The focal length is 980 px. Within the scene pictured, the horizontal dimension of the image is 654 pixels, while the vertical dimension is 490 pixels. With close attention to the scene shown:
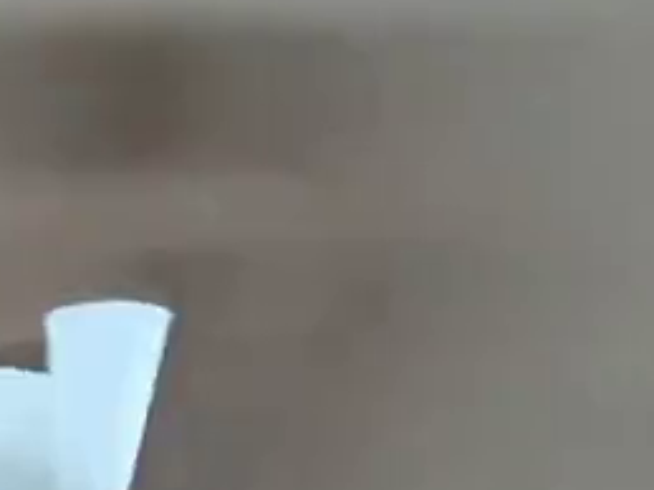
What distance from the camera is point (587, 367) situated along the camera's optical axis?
0.809 feet

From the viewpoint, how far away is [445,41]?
21.5cm

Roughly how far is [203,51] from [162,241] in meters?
0.04

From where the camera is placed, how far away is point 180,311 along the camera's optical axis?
0.23 m

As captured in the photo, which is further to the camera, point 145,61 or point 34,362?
point 34,362

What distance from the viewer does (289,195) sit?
222 millimetres

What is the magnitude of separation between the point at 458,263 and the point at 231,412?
0.212ft

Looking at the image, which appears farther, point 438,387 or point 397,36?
point 438,387

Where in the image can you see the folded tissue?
(23, 440)

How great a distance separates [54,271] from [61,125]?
0.114 feet

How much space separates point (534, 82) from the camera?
0.22 metres

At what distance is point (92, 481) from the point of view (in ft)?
0.48

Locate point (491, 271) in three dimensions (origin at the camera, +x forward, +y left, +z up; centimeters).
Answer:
(23.5, -3.7, -0.6)

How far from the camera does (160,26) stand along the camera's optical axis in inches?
8.07

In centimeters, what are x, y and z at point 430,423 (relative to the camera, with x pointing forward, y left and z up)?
(24.7, -2.5, -4.4)

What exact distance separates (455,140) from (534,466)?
0.289 feet

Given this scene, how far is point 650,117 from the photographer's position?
227 mm
